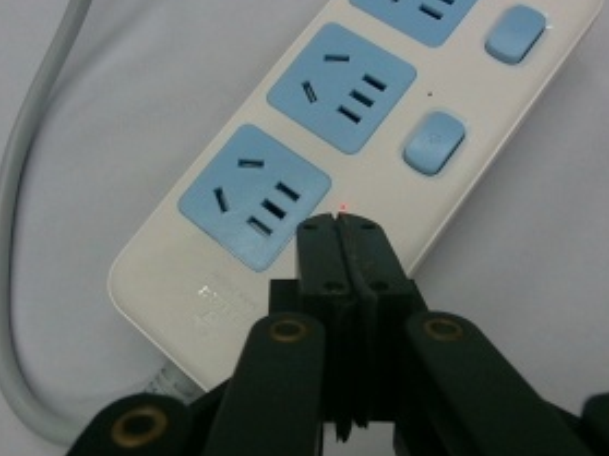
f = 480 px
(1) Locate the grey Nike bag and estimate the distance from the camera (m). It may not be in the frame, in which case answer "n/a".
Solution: n/a
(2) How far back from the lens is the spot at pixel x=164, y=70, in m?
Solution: 0.189
